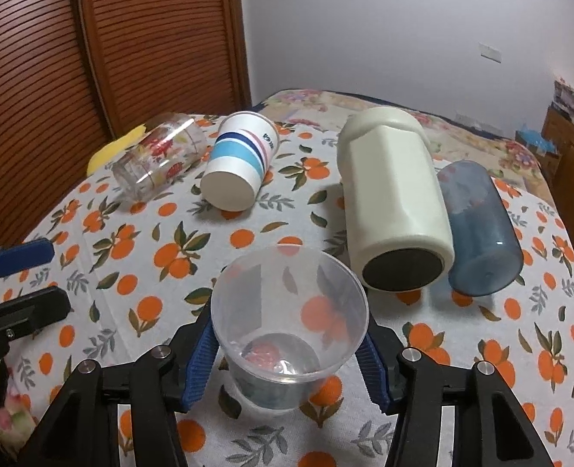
Depth reading at the spot at (67, 151)? Answer: 56.2 cm
Depth reading at the spot at (98, 179)? Answer: 31.4 cm
Depth reading at the spot at (129, 417)? Answer: 11.9 cm
